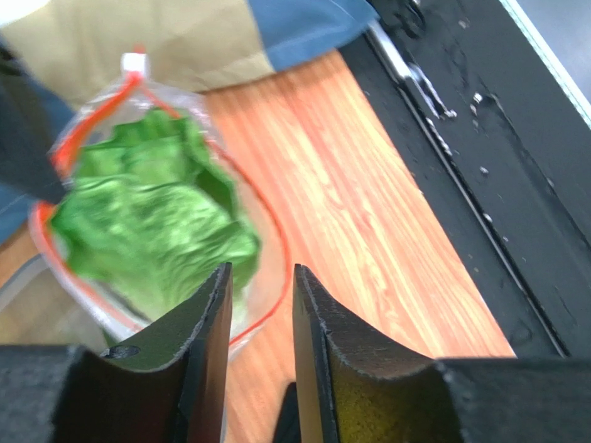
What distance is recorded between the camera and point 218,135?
0.42 m

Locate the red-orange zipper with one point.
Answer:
(288, 266)

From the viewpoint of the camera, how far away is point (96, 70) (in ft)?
1.15

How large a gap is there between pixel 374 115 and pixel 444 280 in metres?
0.17

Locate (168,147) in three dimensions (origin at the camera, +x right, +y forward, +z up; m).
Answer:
(-0.079, 0.249, 0.046)

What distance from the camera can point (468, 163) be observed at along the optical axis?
0.40 metres

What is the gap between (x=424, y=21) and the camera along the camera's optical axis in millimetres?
417

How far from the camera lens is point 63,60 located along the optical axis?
332 millimetres

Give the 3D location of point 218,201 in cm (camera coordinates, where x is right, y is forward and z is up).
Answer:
(-4.9, 25.5, 1.2)

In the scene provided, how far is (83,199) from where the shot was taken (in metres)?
0.23

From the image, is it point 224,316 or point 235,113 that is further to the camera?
point 235,113

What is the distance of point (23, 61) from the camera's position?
0.32 m

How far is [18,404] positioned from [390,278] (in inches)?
15.09

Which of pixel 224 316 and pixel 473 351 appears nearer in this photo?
pixel 224 316

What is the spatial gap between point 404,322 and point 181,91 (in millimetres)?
305

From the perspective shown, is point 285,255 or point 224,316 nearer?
point 224,316

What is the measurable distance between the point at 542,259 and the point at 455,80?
0.610ft

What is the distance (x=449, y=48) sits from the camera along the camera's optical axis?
0.41m
